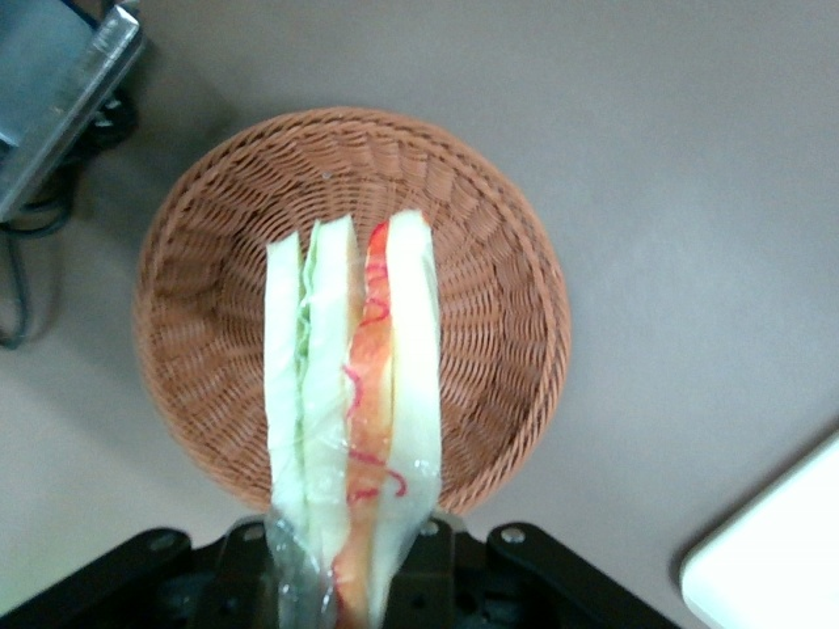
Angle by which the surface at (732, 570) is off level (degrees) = 1
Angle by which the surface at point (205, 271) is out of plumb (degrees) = 33
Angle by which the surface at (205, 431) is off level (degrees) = 61
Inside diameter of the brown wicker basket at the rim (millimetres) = 267
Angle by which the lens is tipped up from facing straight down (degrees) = 14
